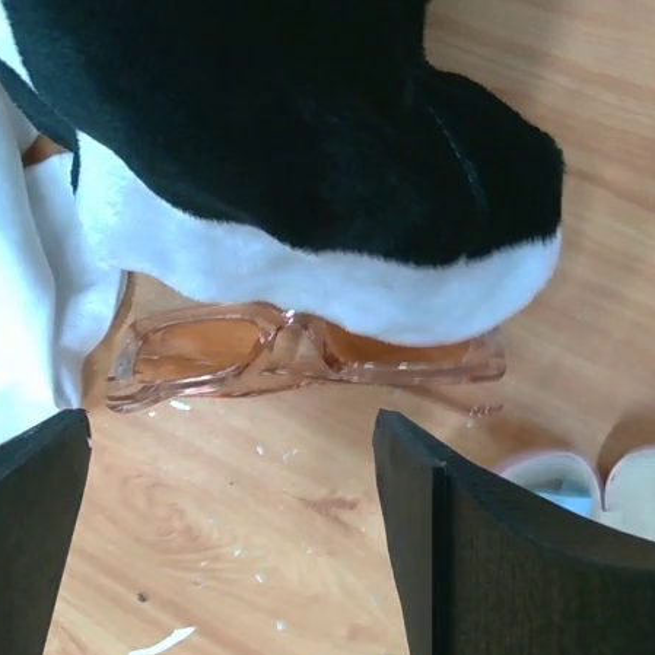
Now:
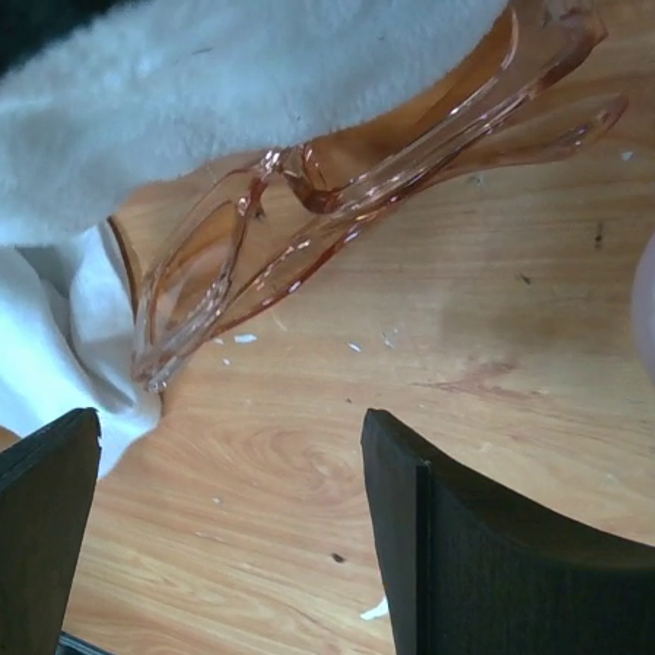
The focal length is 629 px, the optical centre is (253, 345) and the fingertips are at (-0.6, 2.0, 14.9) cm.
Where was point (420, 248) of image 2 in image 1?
[341, 414]
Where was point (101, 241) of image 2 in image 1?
[118, 281]
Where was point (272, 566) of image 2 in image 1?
[72, 587]
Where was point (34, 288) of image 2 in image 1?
[49, 285]
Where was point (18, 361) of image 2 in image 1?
[1, 331]
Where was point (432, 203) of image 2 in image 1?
[364, 393]
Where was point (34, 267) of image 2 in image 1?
[51, 268]
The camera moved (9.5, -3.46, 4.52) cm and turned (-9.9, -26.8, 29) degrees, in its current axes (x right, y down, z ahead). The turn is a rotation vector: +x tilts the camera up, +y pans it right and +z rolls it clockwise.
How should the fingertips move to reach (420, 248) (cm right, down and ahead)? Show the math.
In image 1: (341, 414)
Lens distortion: small
Corrected for the turn = (341, 414) rotated by (9.9, 26.8, -29) degrees = (676, 163)
Disparity in x = 676 − 420 = 256 px
Pixels from centre = 676 − 253 = 423 px
Depth = (focal length × move right − pixels from centre × move ahead) ÷ disparity = (629 × 9.5 − 423 × 4.52) ÷ 256 = (5975.5 − 1911.96) ÷ 256 = 4063.54 ÷ 256 = 15.9 cm
Right of the camera = (x − centre x) × depth ÷ focal length = (420 − 253) × 15.9 ÷ 629 = 4.2 cm
Down from the camera = (y − centre y) × depth ÷ focal length = (248 − 345) × 15.9 ÷ 629 = -2.5 cm
From the fingertips = (right, down, depth) − fingertips = (4.2, -2.5, 15.9) − (-0.6, 2.0, 14.9) = (4.8, -4.5, 1.0) cm
Between the fingers? no
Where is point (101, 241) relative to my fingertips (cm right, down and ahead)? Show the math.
In image 1: (118, 281)
Lens distortion: small
Corrected for the turn = (118, 281) rotated by (9.9, 26.8, -29) degrees = (363, 172)
Disparity in x = 363 − 101 = 262 px
Pixels from centre = 363 − 253 = 110 px
Depth = (focal length × move right − pixels from centre × move ahead) ÷ disparity = (629 × 9.5 − 110 × 4.52) ÷ 262 = (5975.5 − 497.2) ÷ 262 = 5478.3 ÷ 262 = 20.9 cm
Right of the camera = (x − centre x) × depth ÷ focal length = (101 − 253) × 20.9 ÷ 629 = -5.1 cm
Down from the camera = (y − centre y) × depth ÷ focal length = (241 − 345) × 20.9 ÷ 629 = -3.5 cm
From the fingertips = (right, down, depth) − fingertips = (-5.1, -3.5, 20.9) − (-0.6, 2.0, 14.9) = (-4.5, -5.5, 6.0) cm
Between the fingers? no
